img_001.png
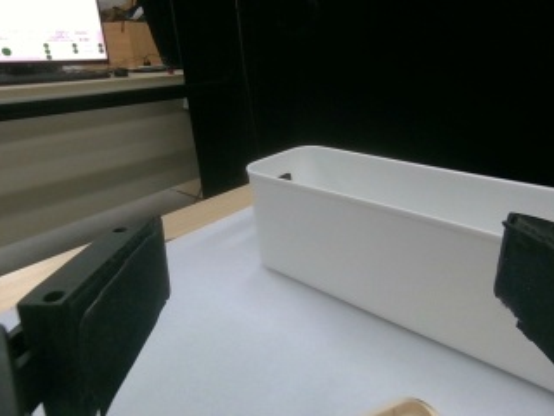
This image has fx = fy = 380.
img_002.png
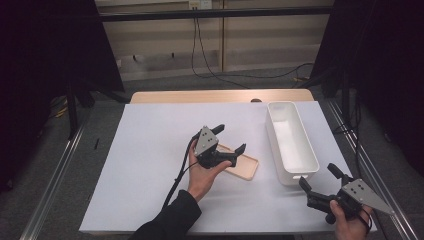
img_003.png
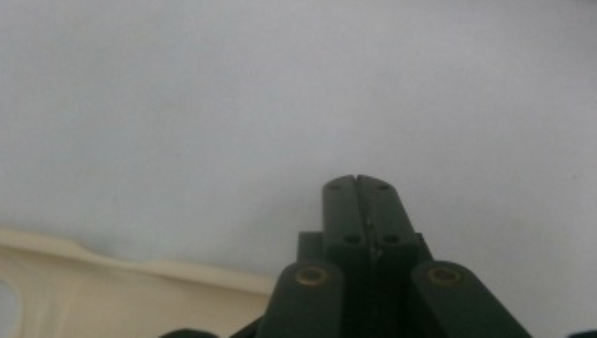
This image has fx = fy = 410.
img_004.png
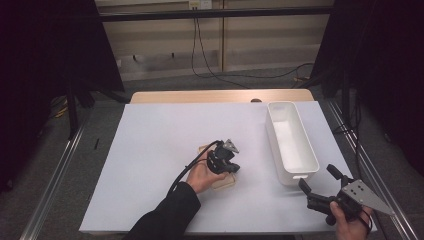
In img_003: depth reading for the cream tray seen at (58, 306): 3.3 inches
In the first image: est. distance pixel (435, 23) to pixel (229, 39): 28.5 inches
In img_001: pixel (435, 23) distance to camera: 31.0 inches
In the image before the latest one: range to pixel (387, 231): 3.0 inches
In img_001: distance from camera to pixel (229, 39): 50.3 inches
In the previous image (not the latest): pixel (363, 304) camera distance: 2.8 inches
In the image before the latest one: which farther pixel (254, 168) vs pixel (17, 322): Pixel (254, 168)
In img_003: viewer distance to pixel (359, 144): 4.8 inches
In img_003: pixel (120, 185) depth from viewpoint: 4.3 inches
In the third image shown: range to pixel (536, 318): 3.9 inches
